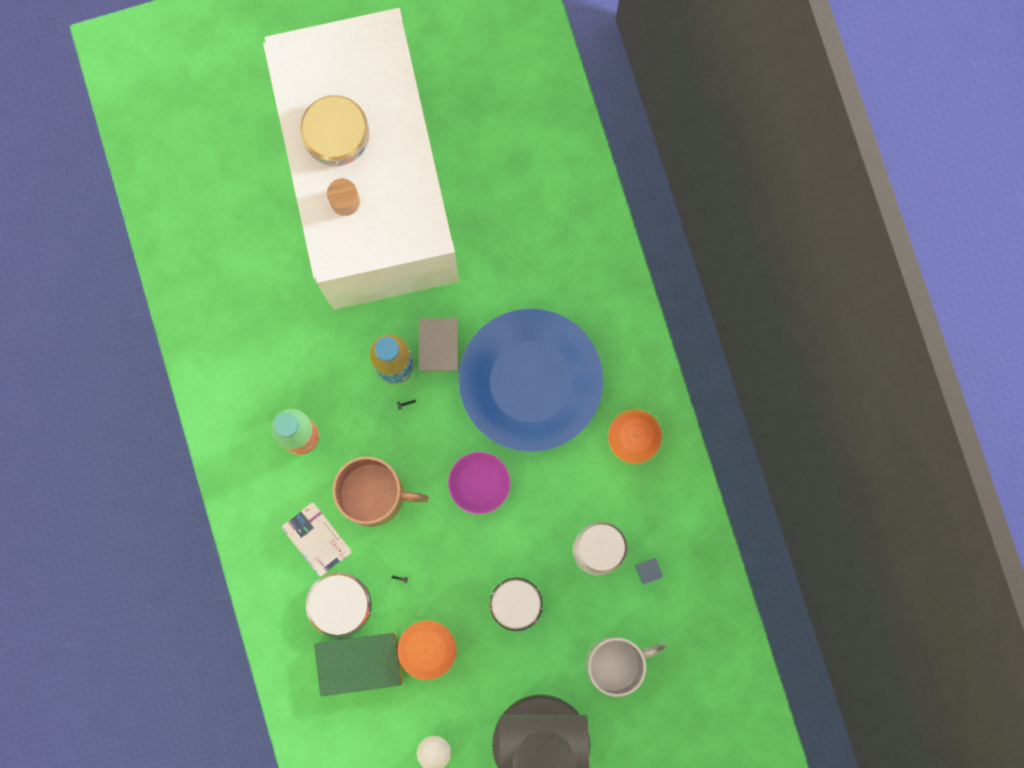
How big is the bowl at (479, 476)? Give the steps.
Real size ≈ 8.2 cm
Edges: (479, 452), (479, 513)
Size in the image = 513 - 452 = 61 px
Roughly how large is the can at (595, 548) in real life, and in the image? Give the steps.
Real size ≈ 6.8 cm
Edges: (573, 548), (626, 548)
Size in the image = 626 - 573 = 53 px
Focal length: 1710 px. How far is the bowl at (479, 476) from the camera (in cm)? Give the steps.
Depth = focal length * real size / size in the image = 1710 * 8.2 / 61 = 229.9 cm
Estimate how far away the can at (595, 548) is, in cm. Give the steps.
Depth = focal length * real size / size in the image = 1710 * 6.8 / 53 = 219.4 cm
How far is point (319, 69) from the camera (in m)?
2.19
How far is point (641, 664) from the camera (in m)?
2.23
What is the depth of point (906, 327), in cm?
184.2
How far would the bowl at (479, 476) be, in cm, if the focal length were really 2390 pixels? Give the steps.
Depth = focal length * real size / size in the image = 2390 * 8.2 / 61 = 321.3 cm
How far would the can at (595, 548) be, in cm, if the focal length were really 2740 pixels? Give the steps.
Depth = focal length * real size / size in the image = 2740 * 6.8 / 53 = 351.5 cm
